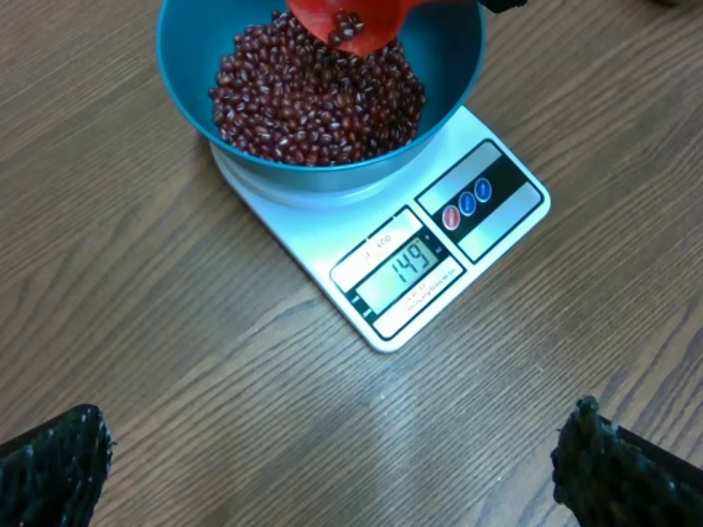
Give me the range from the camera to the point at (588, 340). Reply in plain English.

Estimated at 29.7 cm.

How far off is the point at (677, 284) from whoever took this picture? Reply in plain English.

About 30.8 cm.

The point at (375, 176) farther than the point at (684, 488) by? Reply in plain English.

The point at (375, 176) sits 17.7 cm further back.

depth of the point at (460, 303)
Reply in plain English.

I'd say 30.3 cm.

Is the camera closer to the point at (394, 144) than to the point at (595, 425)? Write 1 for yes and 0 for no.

0

